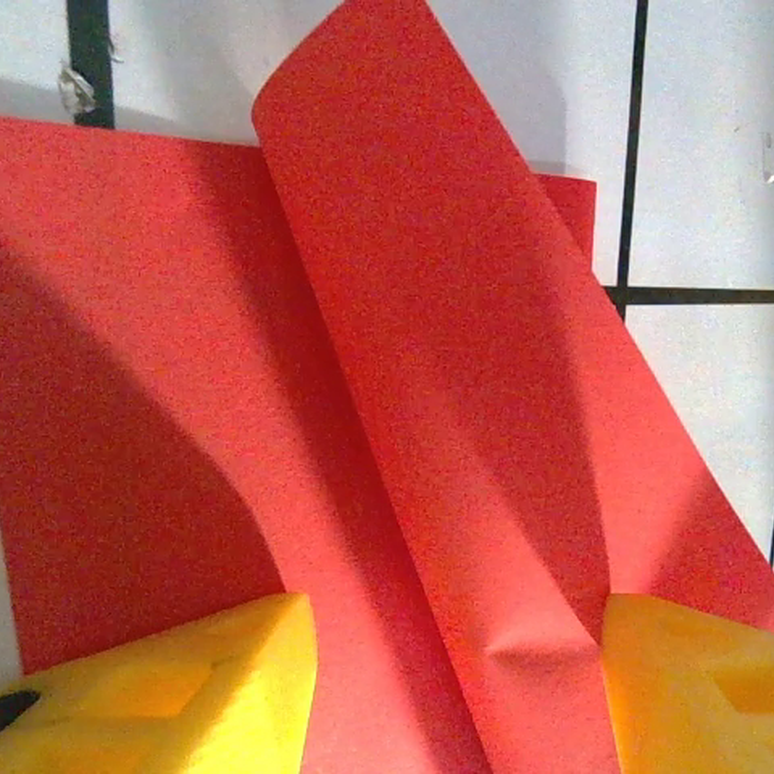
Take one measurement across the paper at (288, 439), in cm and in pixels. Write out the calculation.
Real span ≈ 7.8 cm
Edges: (1, 520), (631, 343)
Span in the image = √((631 - 1)² + (520 - 343)²) = 654 px
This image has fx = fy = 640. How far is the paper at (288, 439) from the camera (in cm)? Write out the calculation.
Distance from the camera = focal length × real span / span in the image = 640 × 7.8 / 654 = 7.6 cm
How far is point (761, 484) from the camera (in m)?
0.20
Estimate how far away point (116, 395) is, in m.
0.07
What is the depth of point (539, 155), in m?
0.11
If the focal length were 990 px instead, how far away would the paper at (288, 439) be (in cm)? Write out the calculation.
Distance from the camera = focal length × real span / span in the image = 990 × 7.8 / 654 = 11.8 cm
